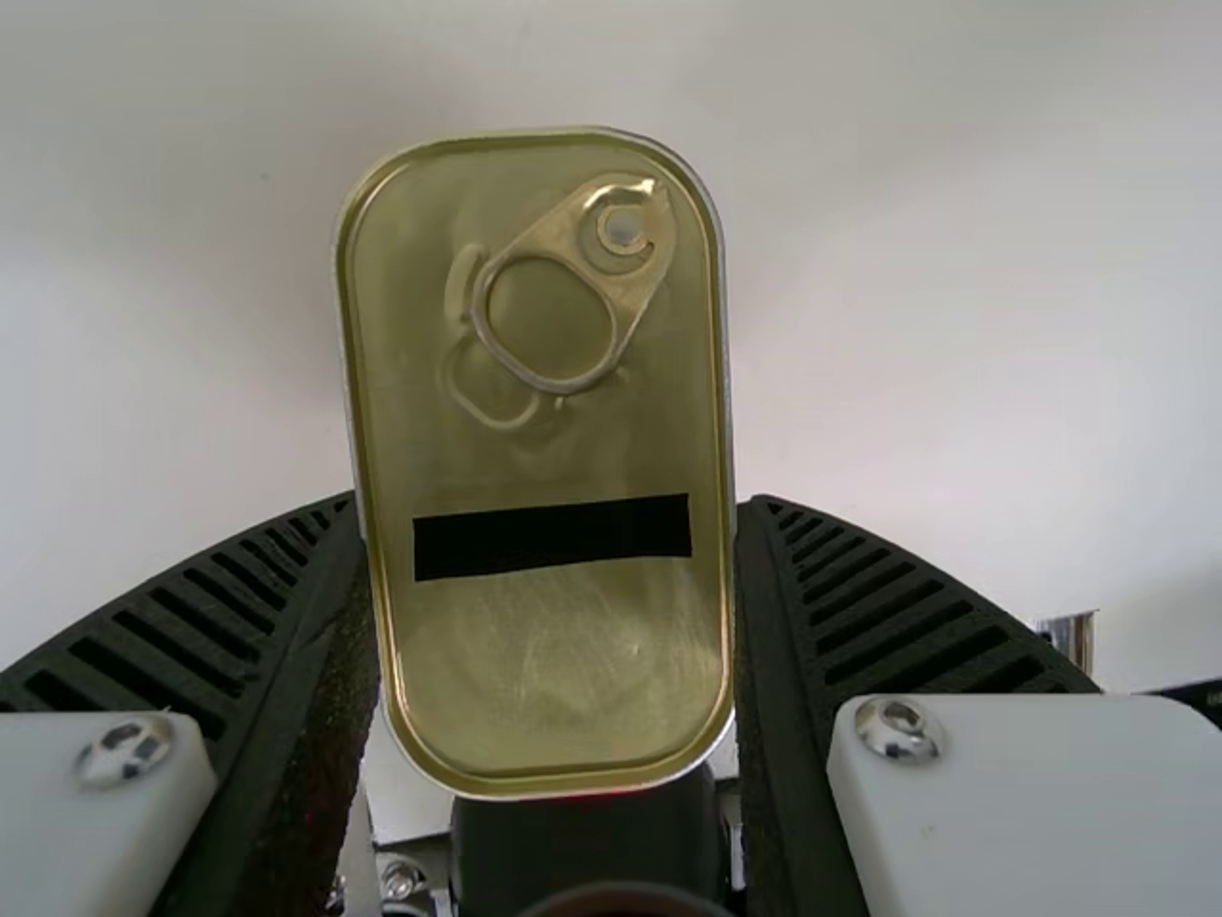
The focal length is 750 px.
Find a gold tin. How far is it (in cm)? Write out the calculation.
Pixel: (545, 438)
Endpoints: (519, 135), (568, 794)
Apparent span = √((568 - 519)² + (794 - 135)²) = 661 px
True span ≈ 10.0 cm
Distance = focal length × true span / apparent span = 750 × 10.0 / 661 = 11.3 cm
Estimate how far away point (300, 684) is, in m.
0.083
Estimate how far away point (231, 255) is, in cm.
21.3
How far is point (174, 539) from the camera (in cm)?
22.7
